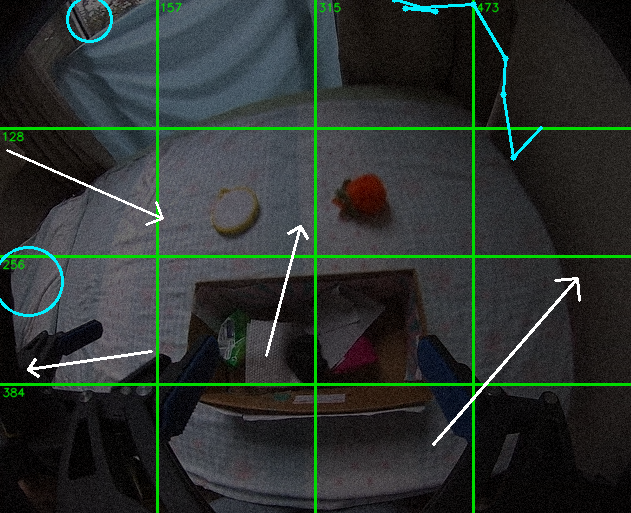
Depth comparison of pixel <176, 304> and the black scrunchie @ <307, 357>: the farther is pixel <176, 304>.
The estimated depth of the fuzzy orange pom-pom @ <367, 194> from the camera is 0.393m.
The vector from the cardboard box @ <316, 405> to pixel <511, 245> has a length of 0.449m.
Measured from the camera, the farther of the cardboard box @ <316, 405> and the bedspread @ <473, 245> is the bedspread.
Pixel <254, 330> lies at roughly 0.322m from the camera.
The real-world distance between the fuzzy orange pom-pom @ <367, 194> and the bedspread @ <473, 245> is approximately 0.220m.
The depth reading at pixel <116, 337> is 0.426m.
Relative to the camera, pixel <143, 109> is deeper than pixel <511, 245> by 0.354m.
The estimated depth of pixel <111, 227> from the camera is 0.572m.
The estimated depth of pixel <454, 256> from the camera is 0.377m.
